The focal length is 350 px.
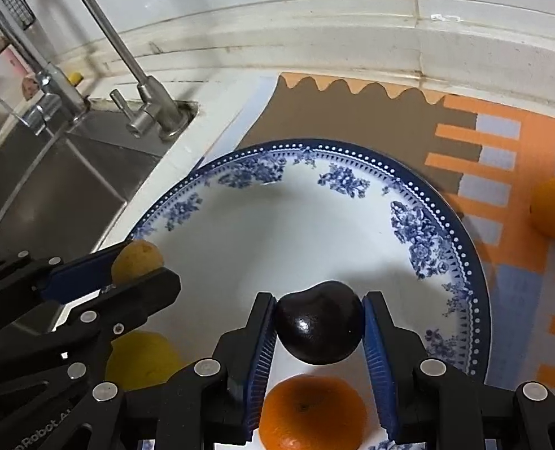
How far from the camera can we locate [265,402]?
0.12 metres

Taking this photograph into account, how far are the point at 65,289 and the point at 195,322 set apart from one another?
7.1 centimetres

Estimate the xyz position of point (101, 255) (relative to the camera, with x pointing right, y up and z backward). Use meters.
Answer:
(-0.088, -0.016, -0.157)

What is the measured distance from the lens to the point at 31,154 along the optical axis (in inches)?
19.22

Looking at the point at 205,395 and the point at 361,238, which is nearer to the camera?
the point at 205,395

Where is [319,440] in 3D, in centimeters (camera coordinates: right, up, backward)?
(1.2, -7.4, -10.2)

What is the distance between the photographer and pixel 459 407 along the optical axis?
2.33 inches

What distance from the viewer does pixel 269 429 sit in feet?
0.37

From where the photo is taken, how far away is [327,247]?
173 mm

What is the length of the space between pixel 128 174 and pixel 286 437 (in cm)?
28.2

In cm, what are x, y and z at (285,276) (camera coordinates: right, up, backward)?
(0.4, -2.6, -17.4)

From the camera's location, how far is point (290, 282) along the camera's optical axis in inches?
6.74

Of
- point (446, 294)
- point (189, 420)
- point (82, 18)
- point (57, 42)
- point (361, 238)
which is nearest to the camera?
point (189, 420)

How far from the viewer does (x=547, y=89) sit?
0.16 metres

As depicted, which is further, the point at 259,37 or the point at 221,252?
the point at 259,37

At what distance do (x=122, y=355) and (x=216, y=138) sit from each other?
0.18 metres

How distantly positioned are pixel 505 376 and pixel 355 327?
76 millimetres

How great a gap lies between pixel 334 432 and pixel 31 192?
1.617 ft

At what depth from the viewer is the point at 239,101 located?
0.28 m

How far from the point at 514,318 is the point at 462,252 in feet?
0.13

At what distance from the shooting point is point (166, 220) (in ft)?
0.72

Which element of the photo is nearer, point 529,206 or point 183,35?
point 529,206

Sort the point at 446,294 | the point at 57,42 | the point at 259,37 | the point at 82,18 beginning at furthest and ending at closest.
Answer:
the point at 57,42 → the point at 82,18 → the point at 259,37 → the point at 446,294
